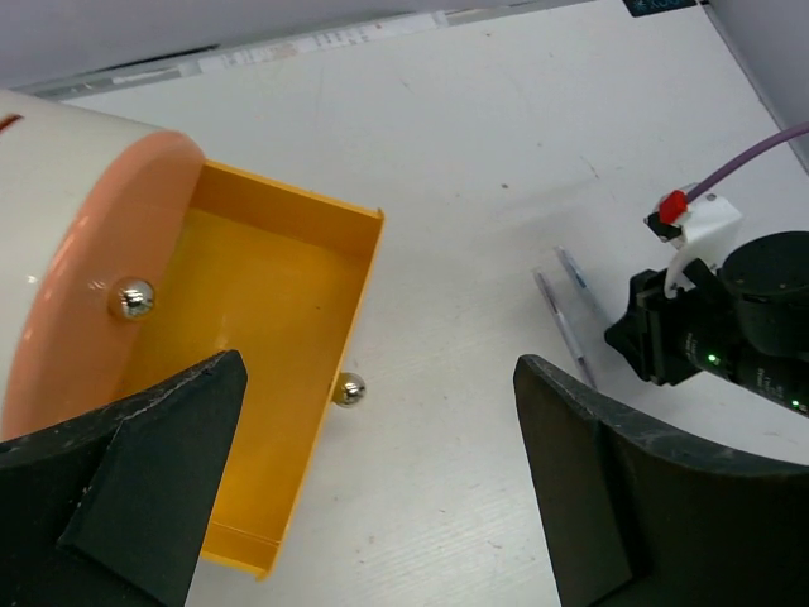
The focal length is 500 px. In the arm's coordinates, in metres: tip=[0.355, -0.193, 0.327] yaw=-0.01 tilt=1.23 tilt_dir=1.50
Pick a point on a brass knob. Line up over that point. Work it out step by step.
Brass knob: pixel (350, 391)
Spot straight below the gripper: (328, 441)
Gap right in the picture: about 0.007 m
Gap up in the picture: about 0.021 m
Picture right, in the arm's axes = (cos(yaw), sin(yaw)) = (cos(-0.01), sin(-0.01)) = (1.000, -0.010)
Picture up, in the arm's axes = (-sin(yaw), cos(yaw)) = (0.010, 1.000)
Move = gap right * picture right + gap up * picture up = 0.007 * (1.000, -0.010) + 0.021 * (0.010, 1.000) = (0.007, 0.021) m
Goal = tip + move = (0.355, -0.193) + (0.007, 0.021) = (0.362, -0.172) m
Length of the move = sqrt(0.007^2 + 0.021^2) = 0.022 m
Lined up before the move (within 0.02 m)? 0.022 >= 0.02, so no
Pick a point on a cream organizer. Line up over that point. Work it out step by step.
Cream organizer: pixel (51, 165)
Spot straight below the gripper: (328, 441)
Gap right in the picture: about -0.140 m
Gap up in the picture: about 0.099 m
Picture right, in the arm's axes = (cos(yaw), sin(yaw)) = (cos(-0.01), sin(-0.01)) = (1.000, -0.010)
Picture up, in the arm's axes = (-sin(yaw), cos(yaw)) = (0.010, 1.000)
Move = gap right * picture right + gap up * picture up = -0.140 * (1.000, -0.010) + 0.099 * (0.010, 1.000) = (-0.139, 0.100) m
Goal = tip + move = (0.355, -0.193) + (-0.139, 0.100) = (0.216, -0.093) m
Length of the move = sqrt((-0.139)^2 + 0.100^2) = 0.171 m
Lined up before the move (within 0.02 m)? 0.171 >= 0.02, so no
